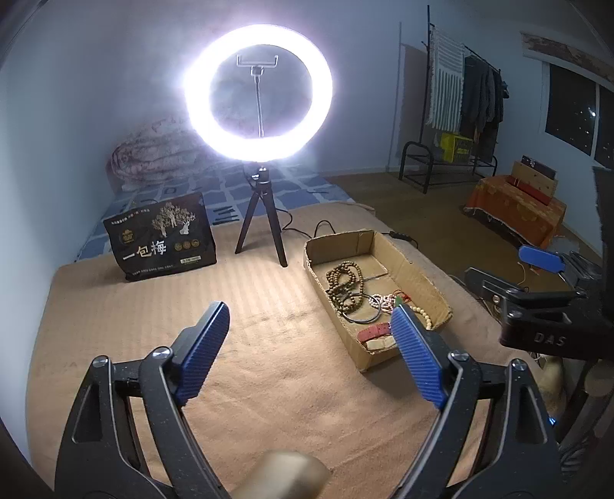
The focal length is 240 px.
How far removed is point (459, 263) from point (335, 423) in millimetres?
1103

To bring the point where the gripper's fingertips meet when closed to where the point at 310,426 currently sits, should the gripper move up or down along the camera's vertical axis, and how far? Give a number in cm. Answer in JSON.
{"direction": "down", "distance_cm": 19.8}

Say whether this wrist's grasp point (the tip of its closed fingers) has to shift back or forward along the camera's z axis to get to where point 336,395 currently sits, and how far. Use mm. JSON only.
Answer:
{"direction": "forward", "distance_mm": 138}

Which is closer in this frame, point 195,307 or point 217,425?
point 217,425

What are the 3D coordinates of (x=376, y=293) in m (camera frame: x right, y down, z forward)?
(0.128, 0.097, 0.425)

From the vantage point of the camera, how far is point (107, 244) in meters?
0.557

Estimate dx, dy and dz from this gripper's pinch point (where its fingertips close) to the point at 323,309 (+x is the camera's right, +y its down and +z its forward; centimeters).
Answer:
(2.8, 8.3, 26.9)

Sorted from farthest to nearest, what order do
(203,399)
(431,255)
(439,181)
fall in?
(439,181) > (431,255) > (203,399)

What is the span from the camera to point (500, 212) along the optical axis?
1216 millimetres

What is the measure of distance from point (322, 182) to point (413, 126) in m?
1.716

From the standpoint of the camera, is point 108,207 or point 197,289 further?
point 108,207

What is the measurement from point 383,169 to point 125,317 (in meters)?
2.310

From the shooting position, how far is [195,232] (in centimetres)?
45.6

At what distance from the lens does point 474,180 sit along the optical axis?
2208mm

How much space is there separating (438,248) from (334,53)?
63.18 inches

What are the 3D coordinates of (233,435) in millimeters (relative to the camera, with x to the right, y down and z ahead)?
(-93, 243, 210)

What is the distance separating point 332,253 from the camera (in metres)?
0.495

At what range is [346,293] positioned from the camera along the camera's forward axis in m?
0.423

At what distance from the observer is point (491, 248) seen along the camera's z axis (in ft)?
3.709

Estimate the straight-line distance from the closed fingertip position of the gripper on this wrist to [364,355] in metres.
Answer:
0.193

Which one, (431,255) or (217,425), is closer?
(217,425)

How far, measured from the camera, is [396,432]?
8.49 inches

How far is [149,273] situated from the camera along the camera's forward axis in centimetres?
44.1

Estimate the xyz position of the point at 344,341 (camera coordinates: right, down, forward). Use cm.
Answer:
(5.4, 14.9, 33.0)

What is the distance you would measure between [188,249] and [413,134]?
2.365 meters

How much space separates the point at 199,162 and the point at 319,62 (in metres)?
0.913

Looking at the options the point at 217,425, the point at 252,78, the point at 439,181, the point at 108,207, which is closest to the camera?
the point at 217,425
